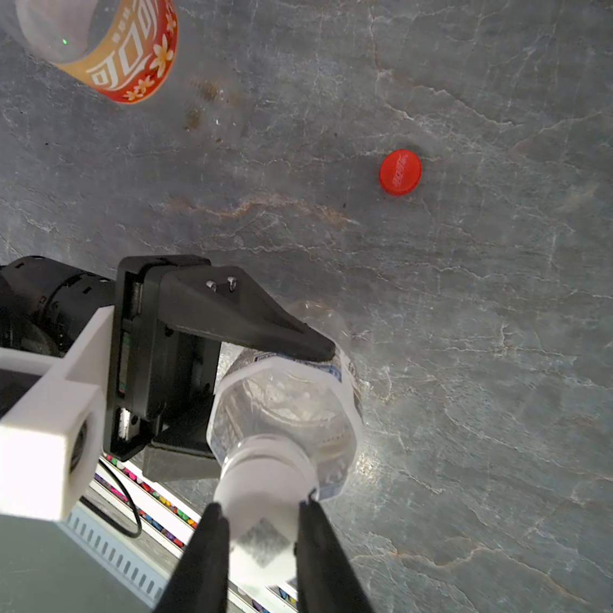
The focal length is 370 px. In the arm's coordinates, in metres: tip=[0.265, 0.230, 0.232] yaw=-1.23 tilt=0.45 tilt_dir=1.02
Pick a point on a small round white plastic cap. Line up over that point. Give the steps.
Small round white plastic cap: pixel (268, 478)
Spot straight below the gripper: (261, 527)
Gap right in the image ≈ 0.000 m
Gap up in the image ≈ 0.008 m
Image right, in the arm's axes = (cos(yaw), sin(yaw)) = (cos(-1.23), sin(-1.23)) = (0.334, -0.942)
Image up, in the arm's axes = (-sin(yaw), cos(yaw)) = (0.942, 0.334)
Move = gap right × image right + gap up × image up = 0.000 × (0.334, -0.942) + 0.008 × (0.942, 0.334) = (0.008, 0.003) m
Target = tip + move = (0.265, 0.230) + (0.008, 0.003) = (0.273, 0.233) m
Distance to move = √(0.008² + 0.003²) = 0.009 m
Lined up already (within 0.02 m)? 0.009 < 0.02, so yes
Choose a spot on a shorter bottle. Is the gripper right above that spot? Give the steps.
Shorter bottle: pixel (312, 420)
Spot straight below the gripper: (261, 527)
Gap right in the image ≈ 0.005 m
Gap up in the image ≈ 0.008 m
Image right, in the arm's axes = (cos(yaw), sin(yaw)) = (cos(-1.23), sin(-1.23)) = (0.334, -0.942)
Image up, in the arm's axes = (-sin(yaw), cos(yaw)) = (0.942, 0.334)
Move = gap right × image right + gap up × image up = 0.005 × (0.334, -0.942) + 0.008 × (0.942, 0.334) = (0.009, -0.002) m
Target = tip + move = (0.265, 0.230) + (0.009, -0.002) = (0.274, 0.228) m
Distance to move = √(0.009² + (-0.002)²) = 0.009 m
Lined up (within 0.02 m)? 0.009 < 0.02, so yes
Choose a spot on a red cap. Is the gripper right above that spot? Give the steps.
Red cap: pixel (403, 169)
Spot straight below the gripper: (261, 527)
Gap right in the image ≈ 0.043 m
Gap up in the image ≈ 0.130 m
Image right, in the arm's axes = (cos(yaw), sin(yaw)) = (cos(-1.23), sin(-1.23)) = (0.334, -0.942)
Image up, in the arm's axes = (-sin(yaw), cos(yaw)) = (0.942, 0.334)
Move = gap right × image right + gap up × image up = 0.043 × (0.334, -0.942) + 0.130 × (0.942, 0.334) = (0.137, 0.003) m
Target = tip + move = (0.265, 0.230) + (0.137, 0.003) = (0.402, 0.233) m
Distance to move = √(0.137² + 0.003²) = 0.137 m
Lined up (within 0.02 m)? 0.137 ≥ 0.02, so no
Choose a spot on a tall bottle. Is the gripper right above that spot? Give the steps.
Tall bottle: pixel (127, 46)
Spot straight below the gripper: (261, 527)
Gap right in the image ≈ -0.090 m
Gap up in the image ≈ 0.160 m
Image right, in the arm's axes = (cos(yaw), sin(yaw)) = (cos(-1.23), sin(-1.23)) = (0.334, -0.942)
Image up, in the arm's axes = (-sin(yaw), cos(yaw)) = (0.942, 0.334)
Move = gap right × image right + gap up × image up = -0.090 × (0.334, -0.942) + 0.160 × (0.942, 0.334) = (0.121, 0.138) m
Target = tip + move = (0.265, 0.230) + (0.121, 0.138) = (0.386, 0.368) m
Distance to move = √(0.121² + 0.138²) = 0.184 m
Lined up (within 0.02 m)? 0.184 ≥ 0.02, so no
